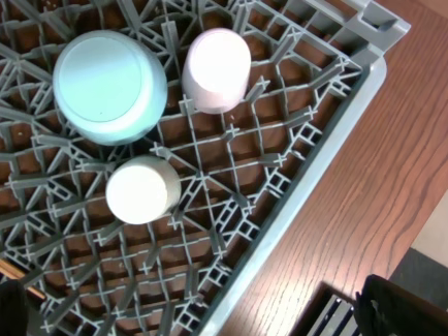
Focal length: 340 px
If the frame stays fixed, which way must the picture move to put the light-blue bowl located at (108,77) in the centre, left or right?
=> right
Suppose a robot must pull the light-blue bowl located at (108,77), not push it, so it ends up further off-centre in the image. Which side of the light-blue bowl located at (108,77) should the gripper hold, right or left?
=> left
